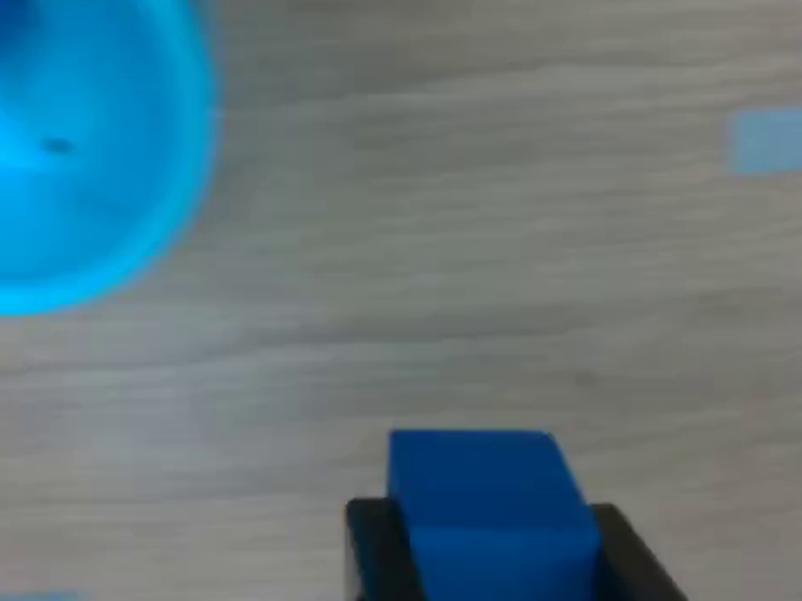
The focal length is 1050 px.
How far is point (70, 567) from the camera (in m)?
0.364
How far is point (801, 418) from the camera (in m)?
0.338
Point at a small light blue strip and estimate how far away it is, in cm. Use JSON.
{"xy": [773, 140], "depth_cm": 30.1}
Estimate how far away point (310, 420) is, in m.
0.340
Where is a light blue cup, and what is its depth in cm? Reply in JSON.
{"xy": [7, 175], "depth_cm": 29.4}
